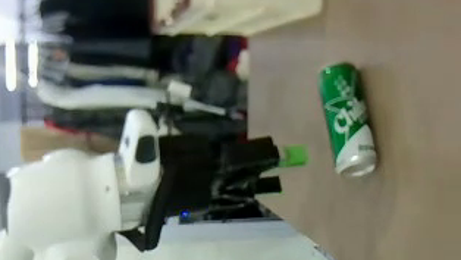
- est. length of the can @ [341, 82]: 14.1 centimeters
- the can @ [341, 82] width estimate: 5.0 centimeters
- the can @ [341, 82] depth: 63.4 centimeters
